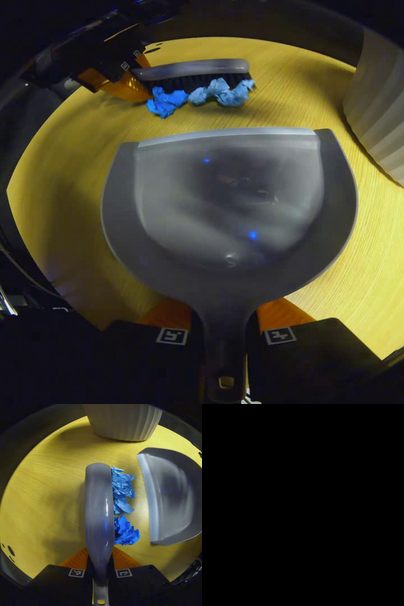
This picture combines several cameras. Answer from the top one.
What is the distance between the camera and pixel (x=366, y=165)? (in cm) Approx. 12.5 cm
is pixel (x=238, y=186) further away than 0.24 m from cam No
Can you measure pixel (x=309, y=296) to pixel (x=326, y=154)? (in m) Approx. 0.145 m
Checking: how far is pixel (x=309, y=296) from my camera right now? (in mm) Approx. 113 mm
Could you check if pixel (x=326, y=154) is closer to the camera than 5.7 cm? No
